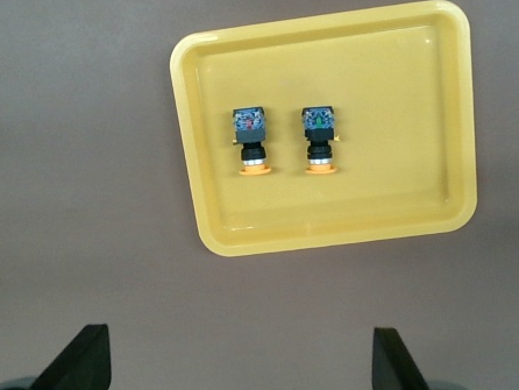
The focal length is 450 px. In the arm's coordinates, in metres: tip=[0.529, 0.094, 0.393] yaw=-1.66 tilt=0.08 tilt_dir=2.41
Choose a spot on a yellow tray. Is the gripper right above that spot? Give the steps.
Yellow tray: pixel (390, 208)
Spot straight below the gripper: (280, 165)
Error right in the picture ≈ 0.136 m
Error up in the picture ≈ -0.057 m
Picture right, in the arm's axes = (cos(yaw), sin(yaw)) = (cos(-1.66), sin(-1.66)) = (-0.089, -0.996)
Picture up, in the arm's axes = (-sin(yaw), cos(yaw)) = (0.996, -0.089)
Move = error right * picture right + error up * picture up = 0.136 * (-0.089, -0.996) + (-0.057) * (0.996, -0.089) = (-0.069, -0.130) m
Goal = tip + move = (0.529, 0.094) + (-0.069, -0.130) = (0.460, -0.036) m
Length of the move = sqrt((-0.069)^2 + (-0.130)^2) = 0.147 m
Lined up (within 0.02 m)? 0.147 >= 0.02, so no
